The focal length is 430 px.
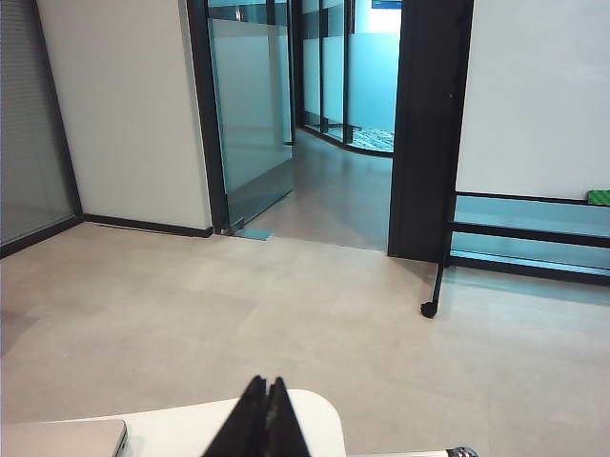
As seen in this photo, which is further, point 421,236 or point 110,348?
point 421,236

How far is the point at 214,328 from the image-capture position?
1.70 metres

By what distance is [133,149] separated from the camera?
2.51 meters

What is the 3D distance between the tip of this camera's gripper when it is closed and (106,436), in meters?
0.36

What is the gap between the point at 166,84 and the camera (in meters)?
2.27

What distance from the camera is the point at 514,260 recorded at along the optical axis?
6.772 ft

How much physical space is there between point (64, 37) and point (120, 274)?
1357 mm

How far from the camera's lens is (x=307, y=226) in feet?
8.79

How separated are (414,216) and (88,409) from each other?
156.3 cm

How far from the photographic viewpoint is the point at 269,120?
2949 millimetres

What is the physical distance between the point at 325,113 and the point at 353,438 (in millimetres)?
3684

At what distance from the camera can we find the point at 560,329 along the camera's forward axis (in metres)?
1.65

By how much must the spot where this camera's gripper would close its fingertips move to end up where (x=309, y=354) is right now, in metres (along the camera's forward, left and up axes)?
(1.449, -0.004, -0.418)

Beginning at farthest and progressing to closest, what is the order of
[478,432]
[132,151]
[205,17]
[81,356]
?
[132,151]
[205,17]
[81,356]
[478,432]

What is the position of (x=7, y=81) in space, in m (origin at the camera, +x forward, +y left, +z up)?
(2.290, 1.605, 0.772)

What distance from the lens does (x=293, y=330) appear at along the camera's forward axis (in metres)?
1.68

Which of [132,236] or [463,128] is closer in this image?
[463,128]

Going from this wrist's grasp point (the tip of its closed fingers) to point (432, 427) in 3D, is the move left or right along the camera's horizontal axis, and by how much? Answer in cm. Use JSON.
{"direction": "right", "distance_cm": 35.3}

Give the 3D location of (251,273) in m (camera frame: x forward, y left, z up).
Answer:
(2.121, 0.291, -0.229)

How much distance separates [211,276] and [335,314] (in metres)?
0.69

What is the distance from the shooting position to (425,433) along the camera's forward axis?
1216 millimetres

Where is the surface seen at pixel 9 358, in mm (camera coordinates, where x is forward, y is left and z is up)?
(1562, 1087, -474)

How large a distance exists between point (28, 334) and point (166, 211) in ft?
3.52

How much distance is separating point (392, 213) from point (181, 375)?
125.0cm

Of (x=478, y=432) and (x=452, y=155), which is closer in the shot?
(x=478, y=432)

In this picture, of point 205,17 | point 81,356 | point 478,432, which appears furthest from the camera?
point 205,17

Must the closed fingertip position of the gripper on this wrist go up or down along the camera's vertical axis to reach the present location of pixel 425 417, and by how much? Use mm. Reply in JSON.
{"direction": "down", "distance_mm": 519}
